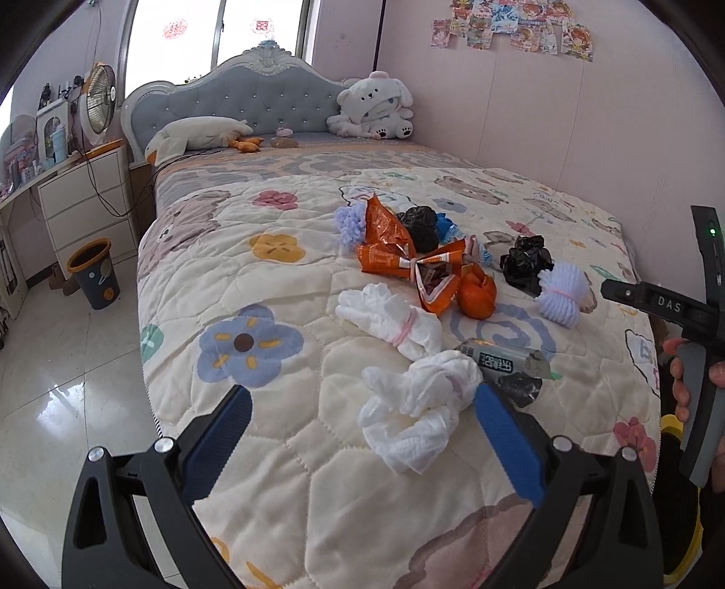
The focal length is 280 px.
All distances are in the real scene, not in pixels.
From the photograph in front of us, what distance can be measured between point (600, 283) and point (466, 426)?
485 mm

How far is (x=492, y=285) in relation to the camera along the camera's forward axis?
0.266 metres

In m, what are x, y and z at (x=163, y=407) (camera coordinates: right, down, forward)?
(-0.157, 0.078, 0.168)

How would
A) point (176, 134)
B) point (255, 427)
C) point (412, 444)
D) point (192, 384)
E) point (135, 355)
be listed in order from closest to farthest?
point (412, 444) → point (255, 427) → point (192, 384) → point (135, 355) → point (176, 134)

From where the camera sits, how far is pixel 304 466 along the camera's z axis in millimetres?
134

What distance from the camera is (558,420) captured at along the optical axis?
6.64 inches

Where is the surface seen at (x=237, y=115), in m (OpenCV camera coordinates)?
(-0.841, -1.299, 1.401)

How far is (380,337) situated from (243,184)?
483 millimetres

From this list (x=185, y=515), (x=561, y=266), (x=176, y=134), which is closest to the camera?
(x=185, y=515)

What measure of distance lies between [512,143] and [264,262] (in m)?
1.836

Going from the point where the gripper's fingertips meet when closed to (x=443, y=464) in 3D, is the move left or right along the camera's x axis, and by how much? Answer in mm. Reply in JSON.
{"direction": "right", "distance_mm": 47}

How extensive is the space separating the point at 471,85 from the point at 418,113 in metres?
0.545

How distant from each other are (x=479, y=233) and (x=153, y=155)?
1.574 meters

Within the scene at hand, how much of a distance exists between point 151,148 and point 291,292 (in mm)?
1585

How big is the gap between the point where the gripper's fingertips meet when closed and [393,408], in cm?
2.2

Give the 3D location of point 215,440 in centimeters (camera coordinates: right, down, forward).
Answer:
(-4.9, 4.4, 7.7)

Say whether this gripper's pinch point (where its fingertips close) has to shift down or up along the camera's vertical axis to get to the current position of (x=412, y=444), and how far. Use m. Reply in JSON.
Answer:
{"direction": "down", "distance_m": 0.031}

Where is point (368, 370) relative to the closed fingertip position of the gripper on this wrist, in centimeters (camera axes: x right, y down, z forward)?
(0.3, -0.4, 0.7)

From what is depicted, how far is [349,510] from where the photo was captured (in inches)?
4.62

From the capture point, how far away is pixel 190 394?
16.6 centimetres

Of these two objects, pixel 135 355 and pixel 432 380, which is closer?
pixel 432 380

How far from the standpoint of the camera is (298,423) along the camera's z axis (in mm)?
153

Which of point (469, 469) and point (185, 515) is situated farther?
point (469, 469)

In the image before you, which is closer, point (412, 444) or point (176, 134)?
point (412, 444)

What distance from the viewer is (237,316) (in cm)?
21.2

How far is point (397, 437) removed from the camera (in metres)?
0.126

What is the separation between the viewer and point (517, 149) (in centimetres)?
137.4
